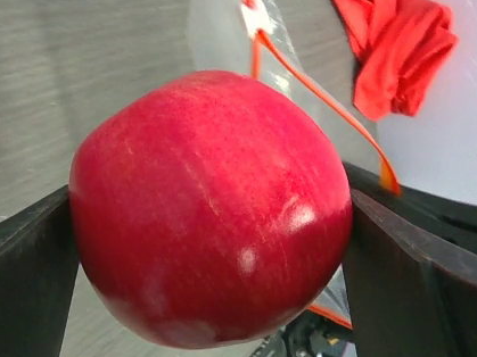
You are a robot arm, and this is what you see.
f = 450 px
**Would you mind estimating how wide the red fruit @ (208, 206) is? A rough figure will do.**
7 cm.

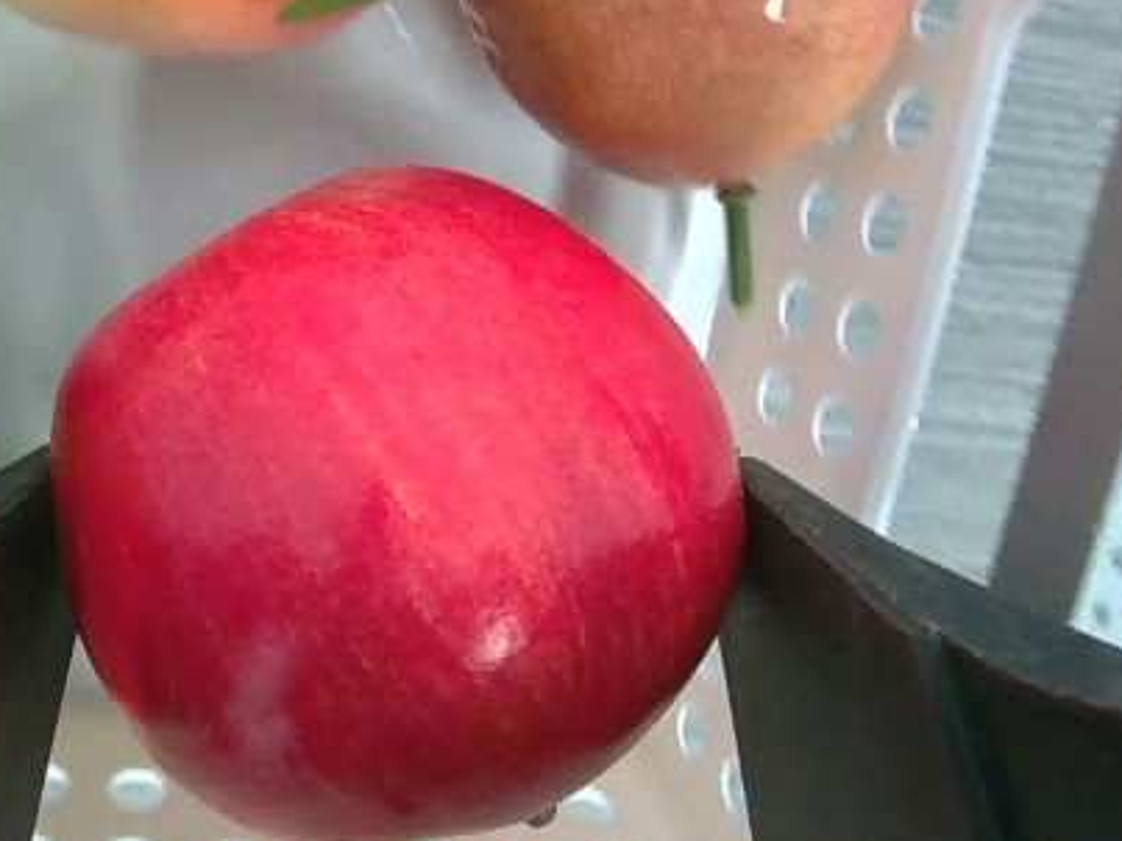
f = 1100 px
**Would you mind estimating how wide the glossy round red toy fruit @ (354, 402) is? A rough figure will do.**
7 cm.

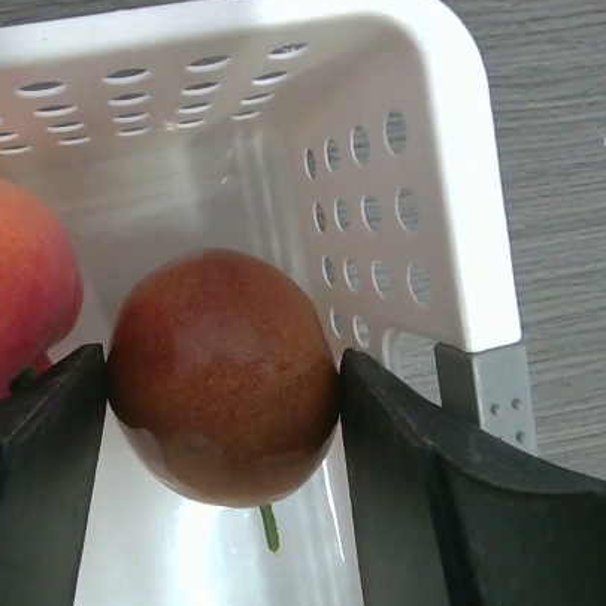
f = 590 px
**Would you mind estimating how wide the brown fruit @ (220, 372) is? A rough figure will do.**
5 cm.

